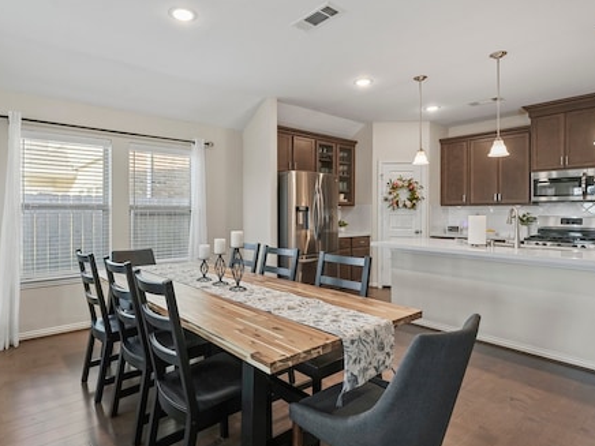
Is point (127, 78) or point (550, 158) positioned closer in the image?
point (127, 78)

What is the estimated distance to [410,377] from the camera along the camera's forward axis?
1217mm

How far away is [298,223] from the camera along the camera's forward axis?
489cm

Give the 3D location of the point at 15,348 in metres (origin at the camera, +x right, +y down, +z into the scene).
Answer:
(-2.64, 1.17, 3.27)

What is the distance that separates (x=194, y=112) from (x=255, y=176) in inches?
44.0

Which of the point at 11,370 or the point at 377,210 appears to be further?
the point at 377,210

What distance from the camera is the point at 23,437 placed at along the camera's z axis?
6.60ft

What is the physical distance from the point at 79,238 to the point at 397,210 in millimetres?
4621

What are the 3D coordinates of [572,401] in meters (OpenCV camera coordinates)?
(1.83, 1.20, 2.68)

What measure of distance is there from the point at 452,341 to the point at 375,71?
331 cm

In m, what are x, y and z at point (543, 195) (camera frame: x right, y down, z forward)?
(3.25, -0.37, 5.28)

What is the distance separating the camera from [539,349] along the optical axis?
135 inches

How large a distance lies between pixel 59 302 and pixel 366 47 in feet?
12.8

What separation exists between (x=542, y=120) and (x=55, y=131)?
5.91 metres

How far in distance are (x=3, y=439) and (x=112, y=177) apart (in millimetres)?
2750

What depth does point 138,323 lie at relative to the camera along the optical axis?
1.81 metres

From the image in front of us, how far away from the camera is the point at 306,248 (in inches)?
197

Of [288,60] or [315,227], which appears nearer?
[288,60]

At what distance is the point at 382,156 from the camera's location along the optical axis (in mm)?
6153

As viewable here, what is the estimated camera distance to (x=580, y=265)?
10.2 ft

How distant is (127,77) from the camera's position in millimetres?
3706

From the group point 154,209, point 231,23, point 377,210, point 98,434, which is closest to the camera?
point 98,434

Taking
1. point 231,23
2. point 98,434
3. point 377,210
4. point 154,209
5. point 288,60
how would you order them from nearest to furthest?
point 98,434, point 231,23, point 288,60, point 154,209, point 377,210
